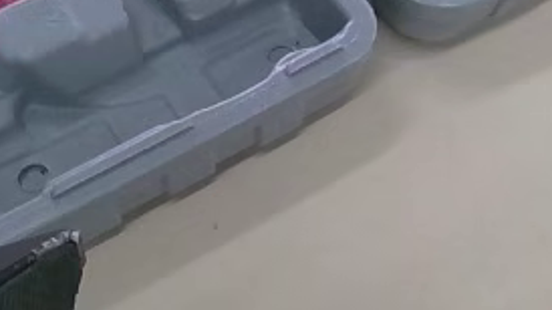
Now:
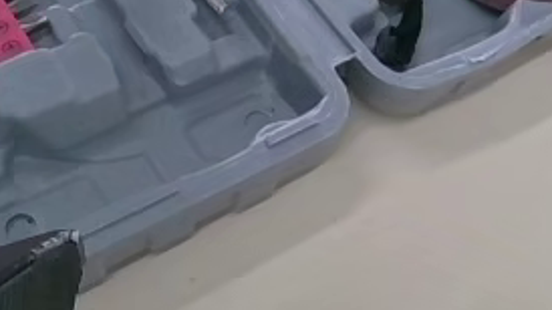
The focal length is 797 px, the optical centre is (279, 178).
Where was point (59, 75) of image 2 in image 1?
[66, 16]
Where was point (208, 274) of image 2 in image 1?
[232, 218]
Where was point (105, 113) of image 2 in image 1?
[117, 54]
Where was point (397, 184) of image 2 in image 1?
[435, 115]
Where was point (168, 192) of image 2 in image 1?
[182, 128]
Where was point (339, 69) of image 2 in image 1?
out of view
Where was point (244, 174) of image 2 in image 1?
[264, 106]
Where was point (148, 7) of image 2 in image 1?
out of view
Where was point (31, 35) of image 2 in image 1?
out of view
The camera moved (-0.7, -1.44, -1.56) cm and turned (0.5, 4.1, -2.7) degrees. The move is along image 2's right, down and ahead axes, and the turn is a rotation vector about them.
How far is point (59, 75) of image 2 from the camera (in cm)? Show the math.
Same point in image 1: (66, 16)
Lens distortion: small
With the camera's turn undone = (66, 16) rotated by (-0.5, -4.1, 2.7) degrees = (12, 8)
Parallax in y = 8 − 75 = -67 px
Pixels from centre = 8 − 178 = -170 px
Depth = (focal length × move down − pixels from centre × move ahead) ÷ parallax = (797 × (-1.44) − (-170) × (-1.56)) ÷ (-67) = (-1147.68 − 265.2) ÷ (-67) = -1412.88 ÷ (-67) = 21.1 cm
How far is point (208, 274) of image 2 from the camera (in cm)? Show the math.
Same point in image 1: (232, 218)
Lens distortion: small
With the camera's turn undone = (232, 218) rotated by (-0.5, -4.1, 2.7) degrees = (172, 222)
Parallax in y = 222 − 274 = -52 px
Pixels from centre = 222 − 178 = 44 px
Depth = (focal length × move down − pixels from centre × move ahead) ÷ parallax = (797 × (-1.44) − 44 × (-1.56)) ÷ (-52) = (-1147.68 − (-68.64)) ÷ (-52) = -1079.04 ÷ (-52) = 20.8 cm
